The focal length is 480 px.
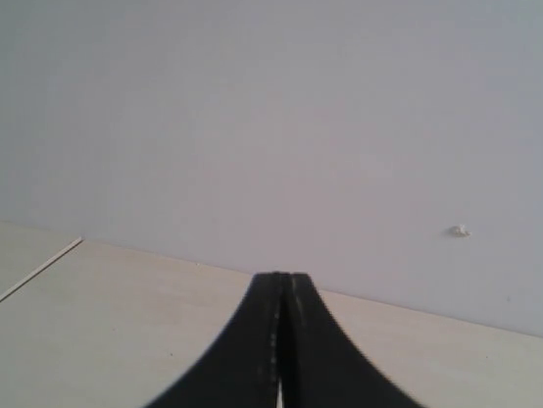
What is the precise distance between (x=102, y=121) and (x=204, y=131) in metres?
0.137

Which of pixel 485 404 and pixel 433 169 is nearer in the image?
pixel 485 404

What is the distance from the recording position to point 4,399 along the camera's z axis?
43.0cm

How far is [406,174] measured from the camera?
56.3cm

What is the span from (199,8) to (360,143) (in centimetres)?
23.8

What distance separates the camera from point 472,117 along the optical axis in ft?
1.705

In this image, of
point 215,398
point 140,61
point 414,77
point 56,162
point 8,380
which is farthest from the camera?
point 56,162

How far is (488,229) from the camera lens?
1.868 ft

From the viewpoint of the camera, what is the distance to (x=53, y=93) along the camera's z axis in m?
0.620

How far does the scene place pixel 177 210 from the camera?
654 mm

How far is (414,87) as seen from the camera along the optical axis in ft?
1.705

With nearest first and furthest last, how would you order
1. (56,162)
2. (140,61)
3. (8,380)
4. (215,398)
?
(215,398)
(8,380)
(140,61)
(56,162)

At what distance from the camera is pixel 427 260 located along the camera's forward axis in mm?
604

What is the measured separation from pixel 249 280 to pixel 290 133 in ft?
0.696

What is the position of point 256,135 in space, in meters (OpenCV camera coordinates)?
(-0.019, -0.083, 0.583)

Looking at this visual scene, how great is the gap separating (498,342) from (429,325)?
80mm

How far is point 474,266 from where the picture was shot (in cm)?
59.3

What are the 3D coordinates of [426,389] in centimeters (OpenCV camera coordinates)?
(15.7, 18.7, 50.0)

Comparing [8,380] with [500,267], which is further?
[500,267]

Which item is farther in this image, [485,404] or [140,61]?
[140,61]

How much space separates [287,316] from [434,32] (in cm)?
47.4

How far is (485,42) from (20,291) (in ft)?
1.923

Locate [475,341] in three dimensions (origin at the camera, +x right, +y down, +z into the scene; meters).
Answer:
(0.245, 0.164, 0.588)
